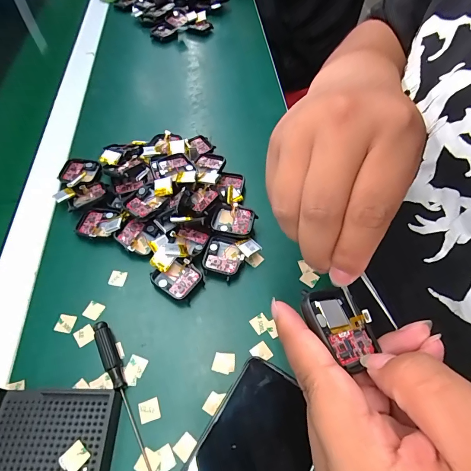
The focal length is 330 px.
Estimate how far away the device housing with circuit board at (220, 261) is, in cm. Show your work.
Endpoints: (232, 239), (218, 274)
Actual size ≈ 3.8 cm
Size in the image = √((232 − 218)² + (274 − 239)²) = 38 px
Distance = focal length × actual size / size in the image = 330 × 3.8 / 38 = 33.0 cm
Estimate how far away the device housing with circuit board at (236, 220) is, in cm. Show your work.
Endpoints: (210, 222), (254, 222)
Actual size ≈ 4.7 cm
Size in the image = 254 − 210 = 44 px
Distance = focal length × actual size / size in the image = 330 × 4.7 / 44 = 35.2 cm
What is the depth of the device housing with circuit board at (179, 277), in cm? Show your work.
Endpoints: (155, 269), (185, 298)
Actual size ≈ 4.1 cm
Size in the image = √((185 − 155)² + (298 − 269)²) = 42 px
Distance = focal length × actual size / size in the image = 330 × 4.1 / 42 = 32.2 cm
